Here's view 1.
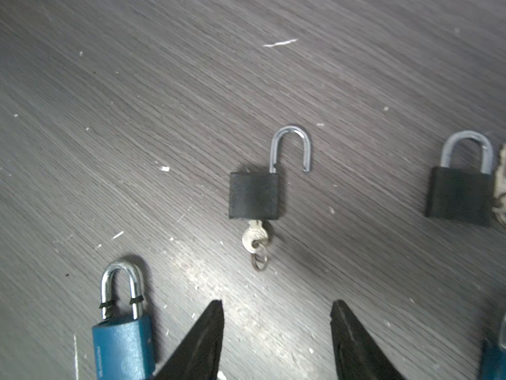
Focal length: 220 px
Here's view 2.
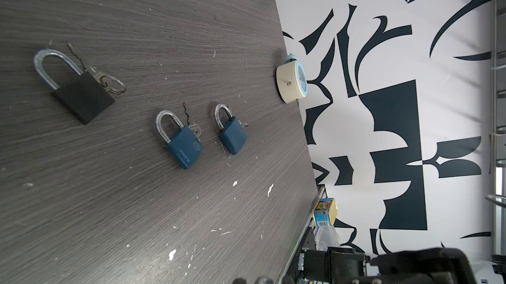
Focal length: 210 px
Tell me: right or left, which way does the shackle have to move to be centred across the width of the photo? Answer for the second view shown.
right
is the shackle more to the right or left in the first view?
right
